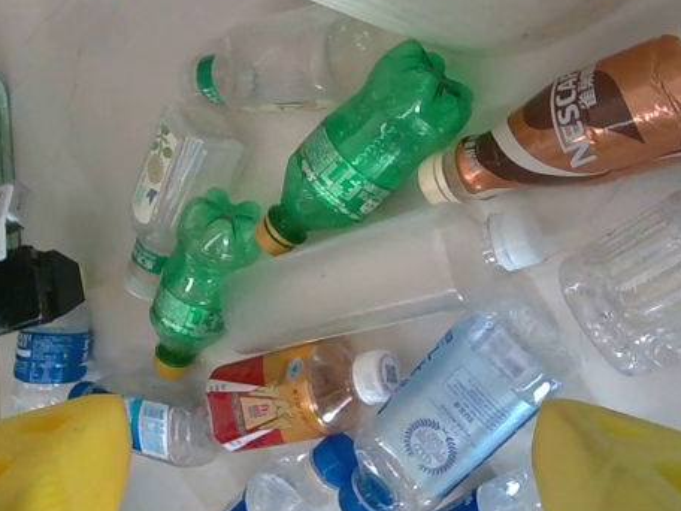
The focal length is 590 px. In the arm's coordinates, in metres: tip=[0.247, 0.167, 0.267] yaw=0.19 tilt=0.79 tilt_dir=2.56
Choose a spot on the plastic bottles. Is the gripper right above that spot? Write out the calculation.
Plastic bottles: pixel (365, 156)
Spot straight below the gripper: (597, 314)
Error right in the image ≈ -0.120 m
Error up in the image ≈ 0.080 m
Image right, in the arm's axes = (cos(yaw), sin(yaw)) = (cos(0.19), sin(0.19)) = (0.982, 0.189)
Image up, in the arm's axes = (-sin(yaw), cos(yaw)) = (-0.189, 0.982)
Move = error right · image right + error up · image up = -0.120 · (0.982, 0.189) + 0.080 · (-0.189, 0.982) = (-0.133, 0.056) m
Goal = tip + move = (0.247, 0.167) + (-0.133, 0.056) = (0.114, 0.223) m
Length of the move = √((-0.133)² + 0.056²) = 0.144 m
Lined up (within 0.02 m)? 0.144 ≥ 0.02, so no
